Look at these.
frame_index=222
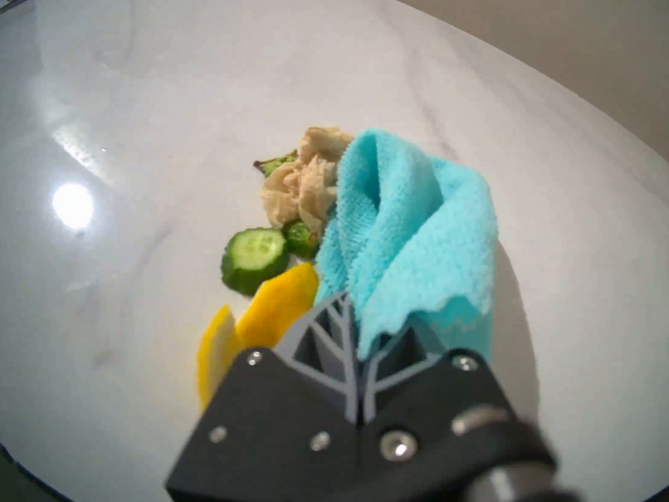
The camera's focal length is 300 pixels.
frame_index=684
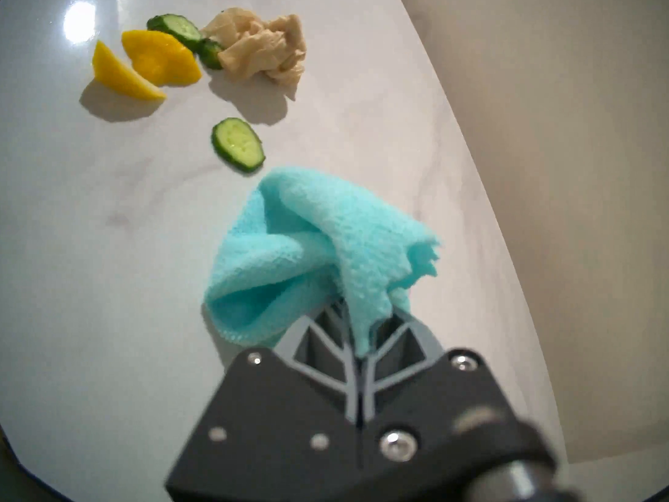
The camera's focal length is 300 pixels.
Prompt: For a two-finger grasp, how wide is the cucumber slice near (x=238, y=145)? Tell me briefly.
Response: 31 millimetres wide.

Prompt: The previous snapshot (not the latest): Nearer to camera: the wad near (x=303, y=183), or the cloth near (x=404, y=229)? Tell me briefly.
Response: It's the cloth.

